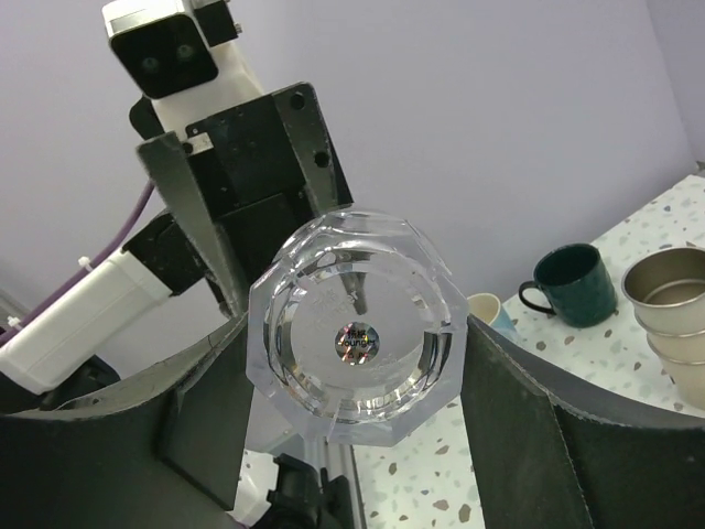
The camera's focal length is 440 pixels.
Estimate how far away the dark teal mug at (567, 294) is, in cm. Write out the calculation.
Physical size ≈ 11.0 cm
Edges: (550, 253), (581, 326)
Size in the image = √((581 − 550)² + (326 − 253)²) = 79 px
Depth = focal length × physical size / size in the image = 440 × 11.0 / 79 = 61.3 cm
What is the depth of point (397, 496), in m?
0.572
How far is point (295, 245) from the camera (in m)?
0.124
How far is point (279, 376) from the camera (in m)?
0.124
